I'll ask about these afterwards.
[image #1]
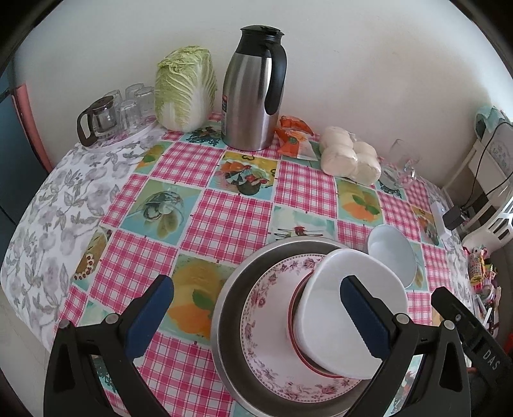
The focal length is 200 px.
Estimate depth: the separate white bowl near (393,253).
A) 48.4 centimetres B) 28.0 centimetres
B

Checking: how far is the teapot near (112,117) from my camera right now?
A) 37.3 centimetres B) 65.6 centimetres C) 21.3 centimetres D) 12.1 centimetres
A

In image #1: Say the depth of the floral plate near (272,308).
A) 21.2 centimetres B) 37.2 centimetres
A

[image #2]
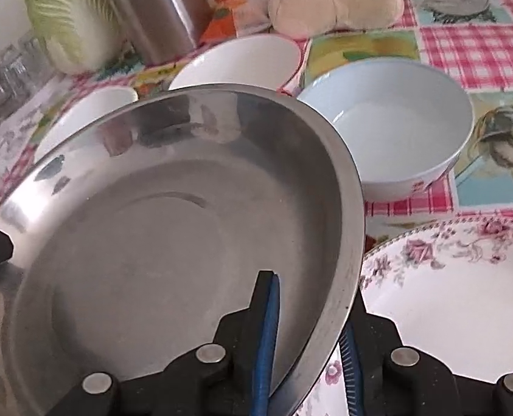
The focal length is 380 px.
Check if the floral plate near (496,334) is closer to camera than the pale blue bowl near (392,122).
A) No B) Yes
B

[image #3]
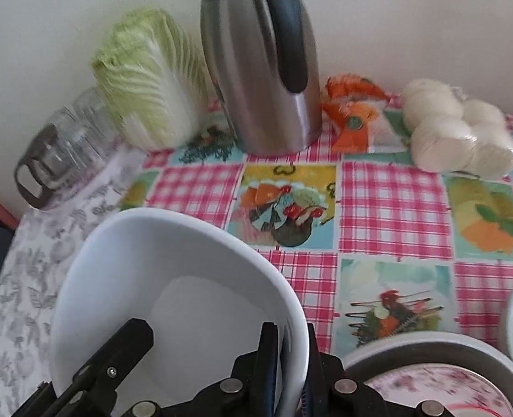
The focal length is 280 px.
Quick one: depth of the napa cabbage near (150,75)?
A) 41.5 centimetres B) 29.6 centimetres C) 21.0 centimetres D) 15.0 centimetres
B

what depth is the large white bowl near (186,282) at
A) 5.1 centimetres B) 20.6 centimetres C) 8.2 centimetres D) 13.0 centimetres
D

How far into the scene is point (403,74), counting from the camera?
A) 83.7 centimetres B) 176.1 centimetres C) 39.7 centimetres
C

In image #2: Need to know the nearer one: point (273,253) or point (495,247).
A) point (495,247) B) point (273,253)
B

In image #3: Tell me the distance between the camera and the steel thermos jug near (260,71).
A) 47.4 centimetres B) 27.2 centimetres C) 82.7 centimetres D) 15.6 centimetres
B

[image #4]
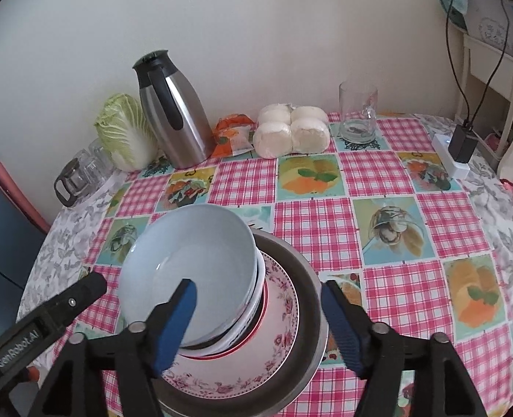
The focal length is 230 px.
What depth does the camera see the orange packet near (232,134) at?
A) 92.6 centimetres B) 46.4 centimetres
B

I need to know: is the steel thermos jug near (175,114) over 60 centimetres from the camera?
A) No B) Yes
A

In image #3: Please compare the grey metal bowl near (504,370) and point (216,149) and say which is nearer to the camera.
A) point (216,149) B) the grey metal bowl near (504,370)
B

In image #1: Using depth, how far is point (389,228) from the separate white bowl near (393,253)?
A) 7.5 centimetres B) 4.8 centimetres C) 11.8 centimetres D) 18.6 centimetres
B

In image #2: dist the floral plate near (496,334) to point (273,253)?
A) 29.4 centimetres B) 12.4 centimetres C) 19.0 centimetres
B

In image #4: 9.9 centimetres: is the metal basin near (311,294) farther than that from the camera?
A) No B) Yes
B

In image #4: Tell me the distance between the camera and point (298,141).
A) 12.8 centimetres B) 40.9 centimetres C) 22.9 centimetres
B

